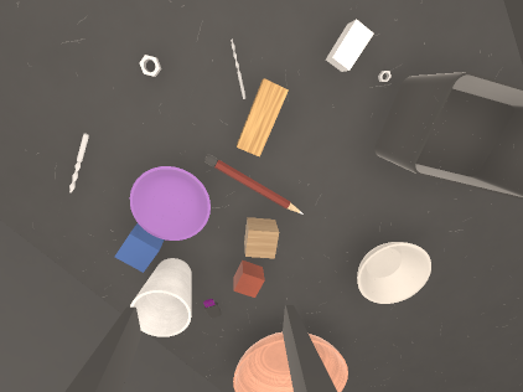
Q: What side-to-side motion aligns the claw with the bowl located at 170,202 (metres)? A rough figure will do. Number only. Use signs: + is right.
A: -0.06
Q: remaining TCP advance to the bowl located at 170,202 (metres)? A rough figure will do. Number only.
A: 0.21
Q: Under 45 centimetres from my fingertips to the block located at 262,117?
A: yes
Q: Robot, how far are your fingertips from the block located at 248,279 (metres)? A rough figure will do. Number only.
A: 0.23
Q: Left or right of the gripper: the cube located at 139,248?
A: left
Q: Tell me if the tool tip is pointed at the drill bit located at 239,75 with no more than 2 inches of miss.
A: no
